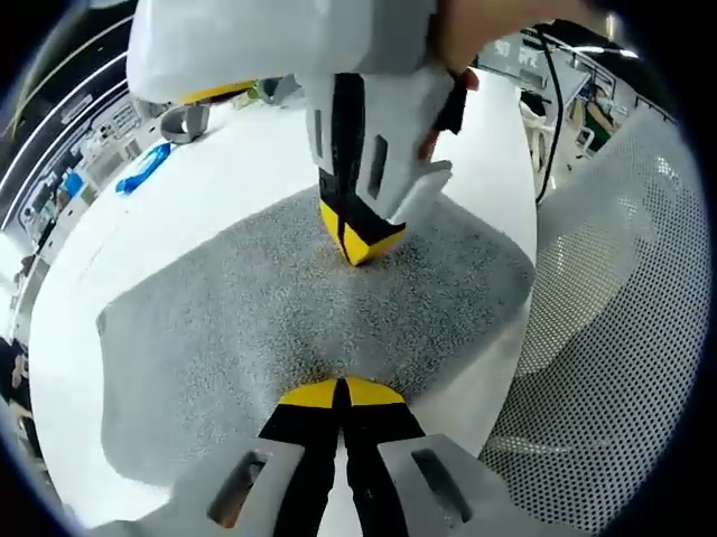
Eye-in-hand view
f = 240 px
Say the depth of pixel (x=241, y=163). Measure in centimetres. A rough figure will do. 29 cm.
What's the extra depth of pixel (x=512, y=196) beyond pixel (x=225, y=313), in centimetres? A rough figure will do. 6 cm.
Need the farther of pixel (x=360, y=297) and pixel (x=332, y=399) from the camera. Pixel (x=360, y=297).
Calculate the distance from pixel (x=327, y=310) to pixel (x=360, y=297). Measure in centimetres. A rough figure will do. 2 cm.
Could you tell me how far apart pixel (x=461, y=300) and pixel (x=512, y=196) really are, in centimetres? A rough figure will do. 15 cm.
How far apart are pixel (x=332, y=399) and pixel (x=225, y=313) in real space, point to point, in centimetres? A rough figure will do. 10 cm.
